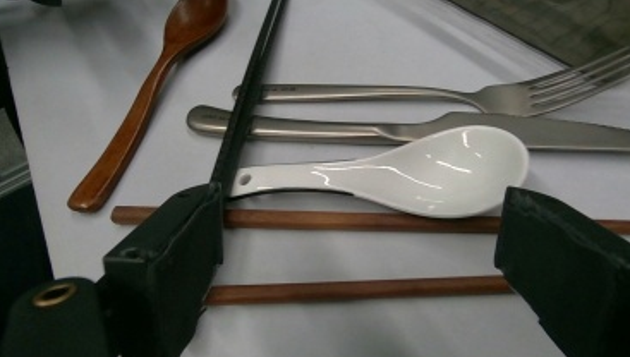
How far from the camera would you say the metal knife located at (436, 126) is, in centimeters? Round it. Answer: Close to 17 cm.
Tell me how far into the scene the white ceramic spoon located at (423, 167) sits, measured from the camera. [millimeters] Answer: Roughly 155 mm from the viewpoint.
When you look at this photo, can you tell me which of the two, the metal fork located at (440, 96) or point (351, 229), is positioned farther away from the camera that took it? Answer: The metal fork located at (440, 96), it's more distant.
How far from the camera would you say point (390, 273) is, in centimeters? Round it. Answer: Point (390, 273) sits about 14 cm away.
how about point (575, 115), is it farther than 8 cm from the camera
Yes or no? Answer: yes
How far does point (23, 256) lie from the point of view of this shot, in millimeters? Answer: The camera is 256 mm from point (23, 256).
